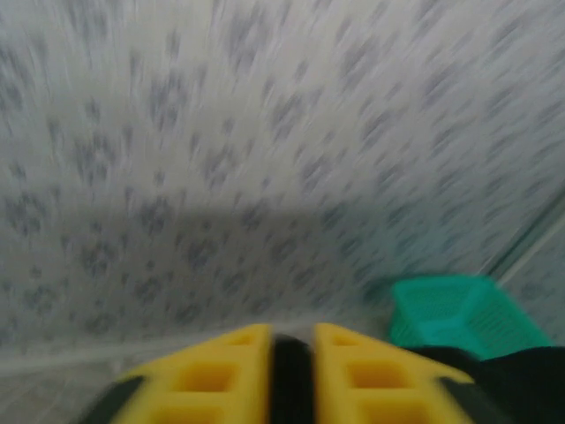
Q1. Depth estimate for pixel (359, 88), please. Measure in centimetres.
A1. Approximately 36.0 cm

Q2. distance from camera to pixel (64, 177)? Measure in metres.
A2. Approximately 0.313 m

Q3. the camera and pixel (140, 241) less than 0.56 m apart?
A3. Yes

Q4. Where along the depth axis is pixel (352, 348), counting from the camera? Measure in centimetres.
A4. Approximately 7.4 cm

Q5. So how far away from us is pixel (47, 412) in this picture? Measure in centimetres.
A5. Approximately 39.6 cm

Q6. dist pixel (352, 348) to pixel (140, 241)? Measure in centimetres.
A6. Approximately 36.4 cm

